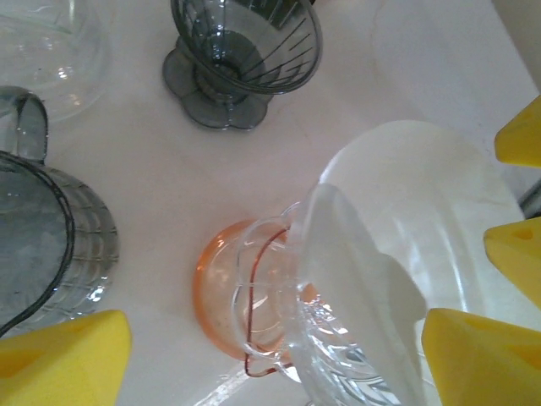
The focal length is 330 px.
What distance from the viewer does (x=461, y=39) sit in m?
0.46

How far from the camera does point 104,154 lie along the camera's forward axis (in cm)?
23.9

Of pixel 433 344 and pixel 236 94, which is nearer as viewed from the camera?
pixel 433 344

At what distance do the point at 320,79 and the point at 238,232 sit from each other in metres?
0.18

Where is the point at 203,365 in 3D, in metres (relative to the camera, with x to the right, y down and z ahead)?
(-0.048, 0.116, 0.236)

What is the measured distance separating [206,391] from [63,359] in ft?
0.64

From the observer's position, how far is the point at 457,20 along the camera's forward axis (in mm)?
466

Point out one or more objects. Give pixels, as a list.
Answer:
- clear dripper (338, 347)

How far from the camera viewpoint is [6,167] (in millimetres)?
160

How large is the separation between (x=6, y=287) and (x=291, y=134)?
239mm

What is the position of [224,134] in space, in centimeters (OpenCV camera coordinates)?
(-3.9, -5.8, 28.1)

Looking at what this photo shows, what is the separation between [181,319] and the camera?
0.776ft

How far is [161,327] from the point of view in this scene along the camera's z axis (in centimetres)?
23.0

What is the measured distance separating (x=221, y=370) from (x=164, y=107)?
8.06 inches

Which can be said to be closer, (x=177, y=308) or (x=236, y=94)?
(x=177, y=308)

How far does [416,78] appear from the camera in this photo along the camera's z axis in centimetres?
40.1

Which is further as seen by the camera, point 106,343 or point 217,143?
point 217,143

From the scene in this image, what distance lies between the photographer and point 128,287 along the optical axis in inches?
8.93
